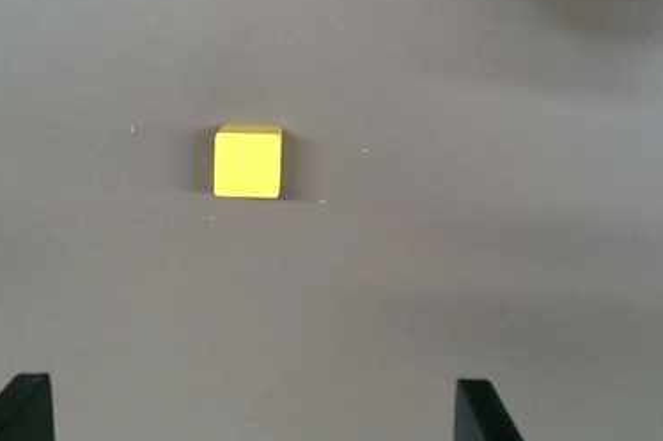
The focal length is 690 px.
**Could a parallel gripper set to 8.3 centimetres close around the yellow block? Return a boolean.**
true

